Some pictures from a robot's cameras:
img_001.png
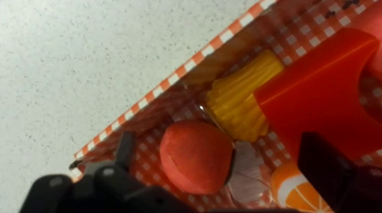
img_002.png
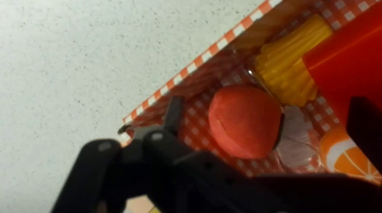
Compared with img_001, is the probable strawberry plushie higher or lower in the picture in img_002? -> higher
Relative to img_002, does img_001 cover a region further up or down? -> up
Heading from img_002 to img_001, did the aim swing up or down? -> up
